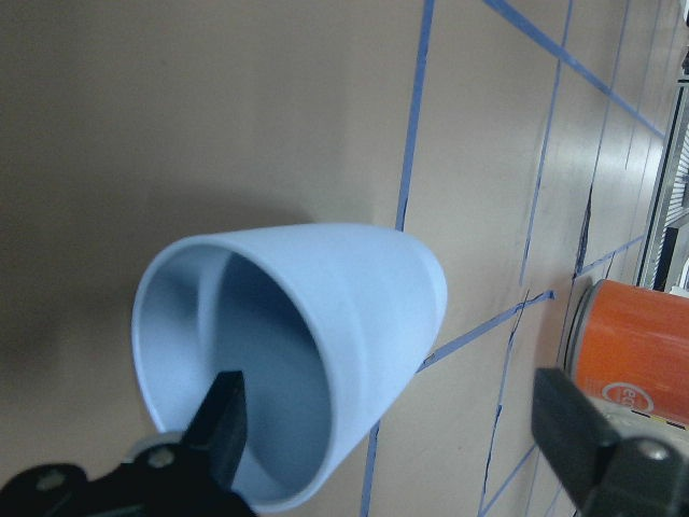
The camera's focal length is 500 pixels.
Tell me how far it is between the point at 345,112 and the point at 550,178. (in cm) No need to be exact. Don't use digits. thirty-four centimetres
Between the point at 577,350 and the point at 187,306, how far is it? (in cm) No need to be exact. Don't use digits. sixty-eight centimetres
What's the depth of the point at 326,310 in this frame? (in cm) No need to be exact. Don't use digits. fourteen centimetres
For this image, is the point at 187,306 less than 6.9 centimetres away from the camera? no
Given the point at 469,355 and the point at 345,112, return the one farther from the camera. the point at 469,355
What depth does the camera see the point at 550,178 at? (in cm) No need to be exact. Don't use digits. fifty centimetres
